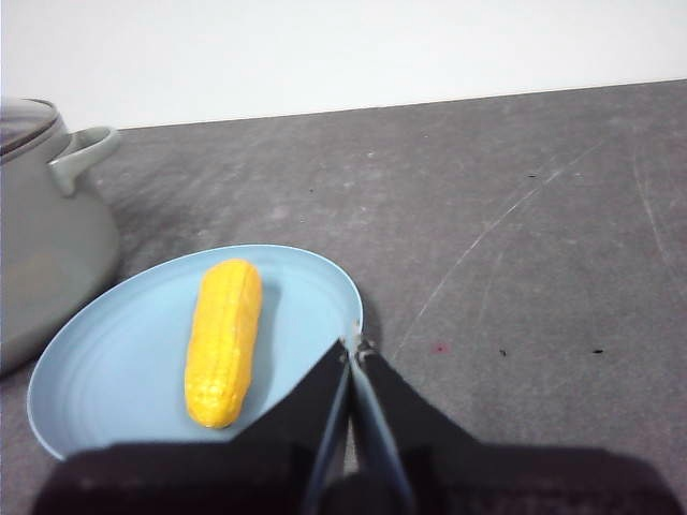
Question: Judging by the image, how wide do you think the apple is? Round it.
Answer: not in this picture

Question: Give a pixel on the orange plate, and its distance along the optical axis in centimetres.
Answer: not in frame

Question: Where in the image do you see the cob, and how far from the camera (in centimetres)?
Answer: 223,339, 27 centimetres

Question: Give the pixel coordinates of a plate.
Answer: 98,376

